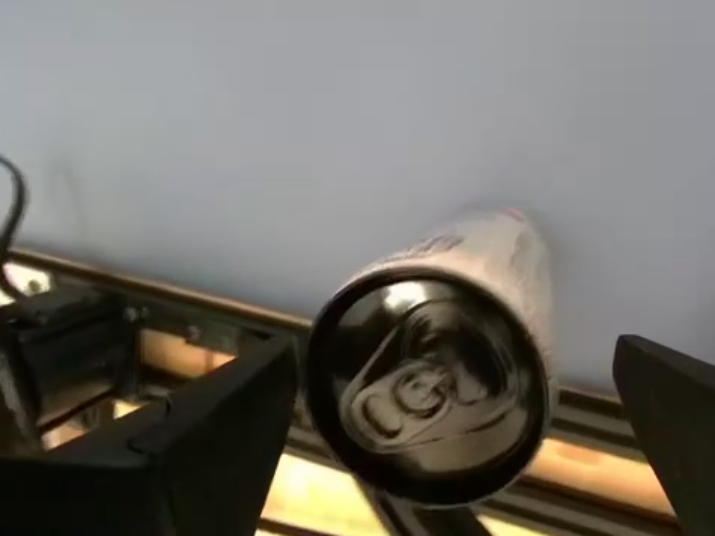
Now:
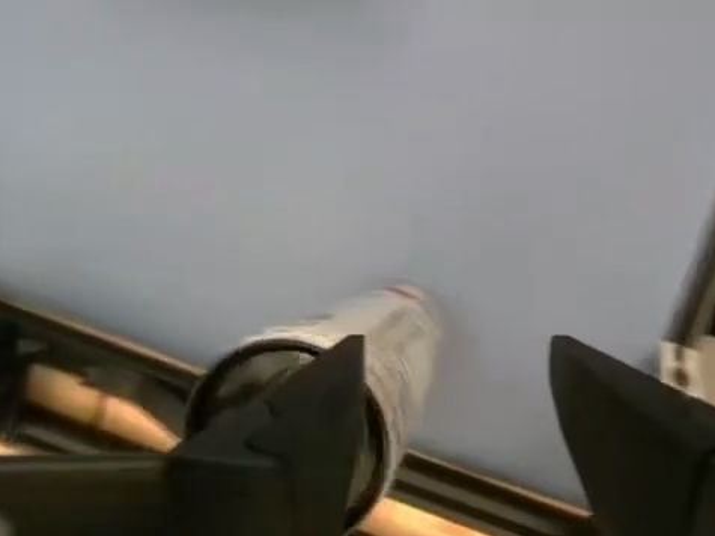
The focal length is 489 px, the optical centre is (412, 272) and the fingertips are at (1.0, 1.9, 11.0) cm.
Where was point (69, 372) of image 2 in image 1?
[176, 334]
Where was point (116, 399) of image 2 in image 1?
[221, 354]
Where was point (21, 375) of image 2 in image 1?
[135, 341]
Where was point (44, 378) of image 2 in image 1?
[154, 342]
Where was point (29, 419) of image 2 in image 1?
[150, 380]
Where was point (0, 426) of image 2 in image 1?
[126, 389]
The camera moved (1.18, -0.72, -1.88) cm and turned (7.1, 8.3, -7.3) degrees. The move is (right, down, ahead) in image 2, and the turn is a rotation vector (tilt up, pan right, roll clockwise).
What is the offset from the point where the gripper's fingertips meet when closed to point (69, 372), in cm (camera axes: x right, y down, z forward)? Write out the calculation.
Same point in image 1: (176, 334)
Lens distortion: small
With the camera's turn undone = (176, 334) rotated by (-7.1, -8.3, 7.3) degrees = (64, 366)
Disparity in y = 366 - 372 = -6 px, too small to triangulate
Depth by eye ≈ 25.7 cm
Right of the camera ≈ -18.2 cm
Down from the camera ≈ 5.3 cm
Offset = (right, down, depth) - fingertips = (-18.2, 5.3, 25.7) - (1.0, 1.9, 11.0) = (-19.2, 3.4, 14.7) cm
If I closed now, would that point be between the fingertips? no
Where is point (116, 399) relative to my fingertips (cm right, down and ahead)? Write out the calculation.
Same point in image 1: (221, 354)
Lens distortion: small
With the camera's turn undone = (221, 354) rotated by (-7.1, -8.3, 7.3) degrees = (113, 394)
Disparity in y = 394 - 399 = -5 px, too small to triangulate
Depth by eye ≈ 25.3 cm
Right of the camera ≈ -15.5 cm
Down from the camera ≈ 6.7 cm
Offset = (right, down, depth) - fingertips = (-15.5, 6.7, 25.3) - (1.0, 1.9, 11.0) = (-16.5, 4.8, 14.3) cm
If I closed now, would that point be between the fingertips? no
